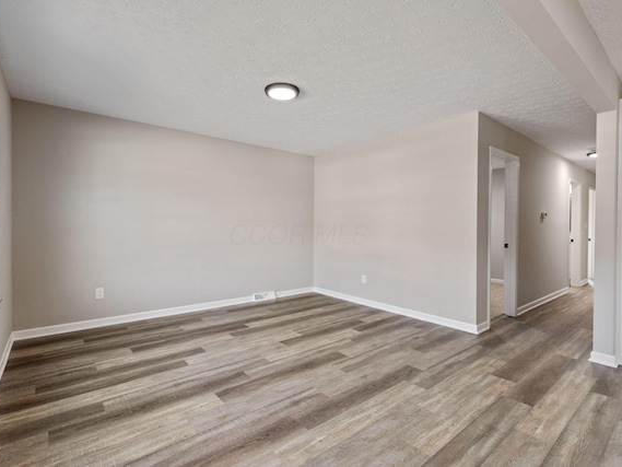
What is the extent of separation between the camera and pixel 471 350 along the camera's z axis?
3.07 meters

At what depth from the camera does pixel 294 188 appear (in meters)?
5.36

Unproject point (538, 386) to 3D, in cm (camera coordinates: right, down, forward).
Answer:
(168, 114, 241)

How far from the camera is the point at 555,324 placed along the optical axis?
396cm

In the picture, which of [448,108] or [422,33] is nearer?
[422,33]

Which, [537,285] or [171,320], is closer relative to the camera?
[171,320]

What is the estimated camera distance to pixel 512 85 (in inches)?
111

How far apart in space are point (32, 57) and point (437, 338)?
14.3 ft

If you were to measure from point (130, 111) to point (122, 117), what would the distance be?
30 cm

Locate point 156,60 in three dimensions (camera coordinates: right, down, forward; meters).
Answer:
(-1.18, -1.32, 2.36)

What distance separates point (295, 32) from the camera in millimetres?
2057

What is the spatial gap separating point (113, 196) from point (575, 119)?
538 centimetres

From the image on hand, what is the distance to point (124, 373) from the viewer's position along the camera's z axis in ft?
8.01

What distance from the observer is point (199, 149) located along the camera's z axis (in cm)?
426

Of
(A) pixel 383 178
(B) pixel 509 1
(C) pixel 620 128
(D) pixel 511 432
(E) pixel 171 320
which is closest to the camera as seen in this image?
(B) pixel 509 1

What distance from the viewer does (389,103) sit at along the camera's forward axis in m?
3.25

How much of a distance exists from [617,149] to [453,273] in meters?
1.78

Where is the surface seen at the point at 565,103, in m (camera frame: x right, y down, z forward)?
(2.52, -1.29, 3.24)

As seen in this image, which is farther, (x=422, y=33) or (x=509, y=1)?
(x=422, y=33)

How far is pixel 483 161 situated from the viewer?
358 cm

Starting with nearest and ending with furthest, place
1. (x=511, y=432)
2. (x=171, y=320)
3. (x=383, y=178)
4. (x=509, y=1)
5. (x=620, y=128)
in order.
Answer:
(x=509, y=1) < (x=511, y=432) < (x=620, y=128) < (x=171, y=320) < (x=383, y=178)

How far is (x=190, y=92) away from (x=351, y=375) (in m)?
2.89

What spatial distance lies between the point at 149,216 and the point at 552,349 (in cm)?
461
